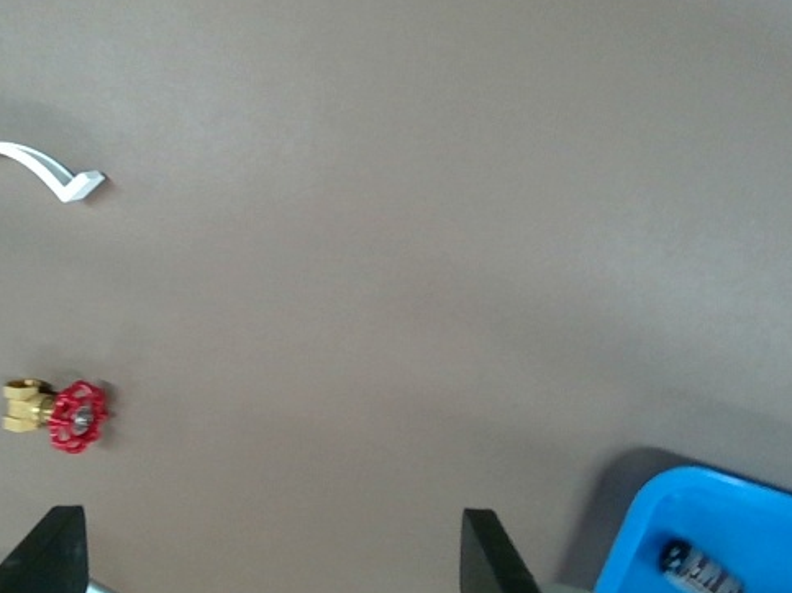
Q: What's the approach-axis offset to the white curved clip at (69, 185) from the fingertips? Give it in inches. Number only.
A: 10.9
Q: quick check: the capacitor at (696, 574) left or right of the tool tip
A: right
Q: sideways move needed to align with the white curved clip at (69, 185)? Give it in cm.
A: 15.6 to the left
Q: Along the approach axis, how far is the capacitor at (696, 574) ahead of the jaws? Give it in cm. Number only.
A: 24.6
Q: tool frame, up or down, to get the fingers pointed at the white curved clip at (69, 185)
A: up
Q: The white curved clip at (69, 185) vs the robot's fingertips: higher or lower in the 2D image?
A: higher
